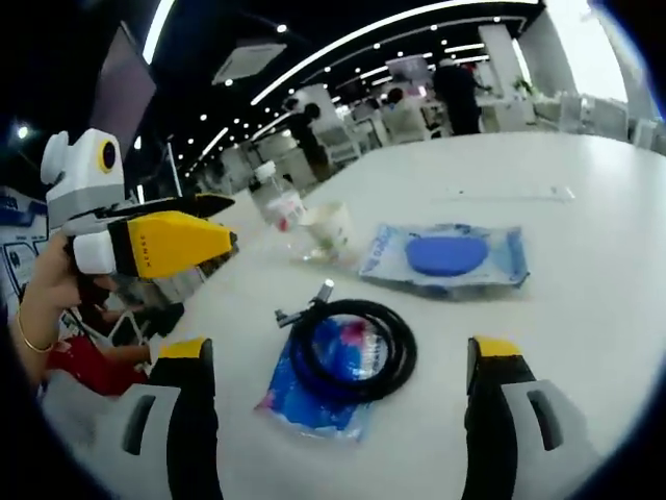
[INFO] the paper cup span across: 85mm.
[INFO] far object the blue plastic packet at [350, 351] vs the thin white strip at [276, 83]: The thin white strip.
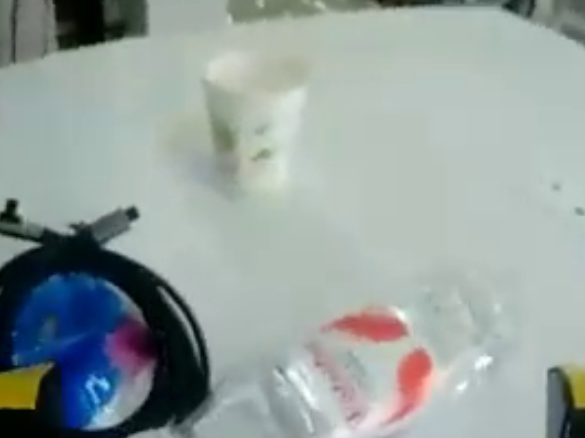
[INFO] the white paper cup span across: 57mm.
